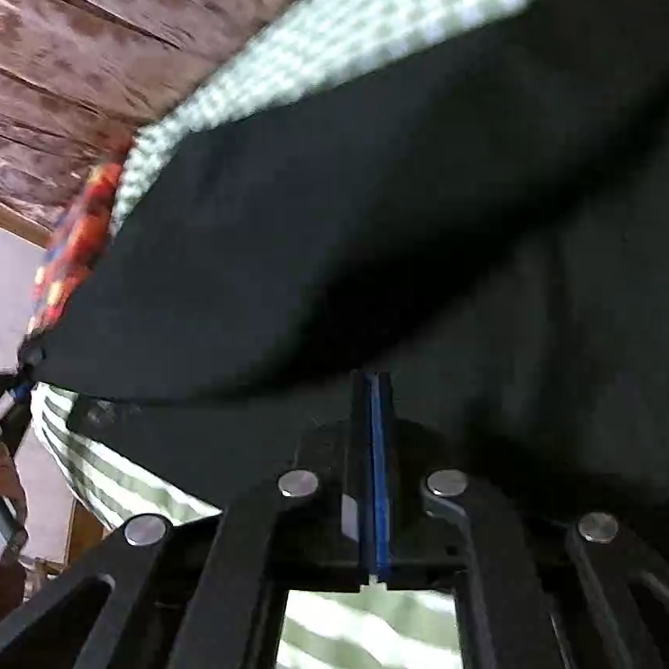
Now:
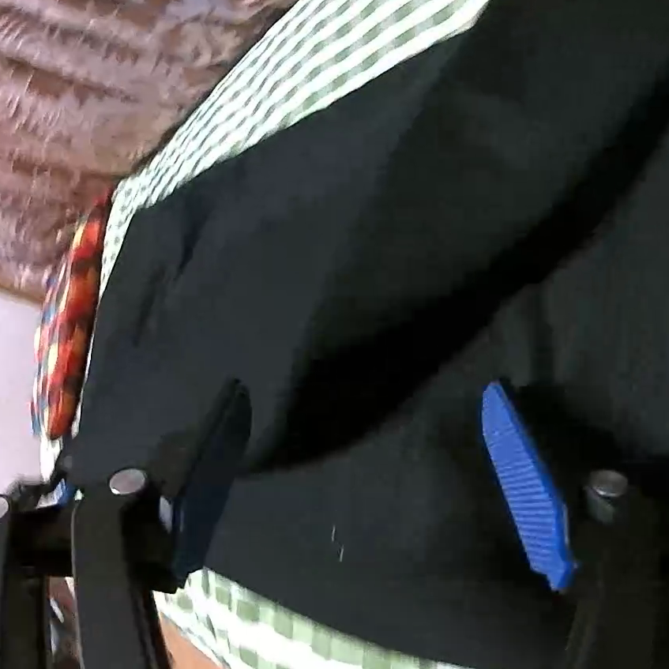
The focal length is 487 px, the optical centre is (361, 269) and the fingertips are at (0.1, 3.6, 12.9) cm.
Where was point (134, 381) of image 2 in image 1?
[140, 300]
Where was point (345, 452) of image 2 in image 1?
[353, 369]
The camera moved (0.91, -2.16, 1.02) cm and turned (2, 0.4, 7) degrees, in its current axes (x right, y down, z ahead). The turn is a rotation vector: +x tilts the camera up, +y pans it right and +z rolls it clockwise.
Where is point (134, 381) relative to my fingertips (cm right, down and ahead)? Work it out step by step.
Match in image 1: (140, 300)
Lens distortion: too large to triangulate
Estimated depth ≈ 33.0 cm
Right of the camera ≈ -17.0 cm
Down from the camera ≈ 8.5 cm
From the fingertips = (right, down, depth) - fingertips = (-17.0, 8.5, 33.0) - (0.1, 3.6, 12.9) = (-17.1, 4.9, 20.1) cm
Between the fingers? no
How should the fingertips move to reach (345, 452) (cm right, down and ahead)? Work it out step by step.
Match in image 1: (353, 369)
Lens distortion: too large to triangulate
Estimated depth ≈ 18.3 cm
Right of the camera ≈ -0.6 cm
Down from the camera ≈ 7.3 cm
From the fingertips = (right, down, depth) - fingertips = (-0.6, 7.3, 18.3) - (0.1, 3.6, 12.9) = (-0.7, 3.7, 5.4) cm
Between the fingers? no
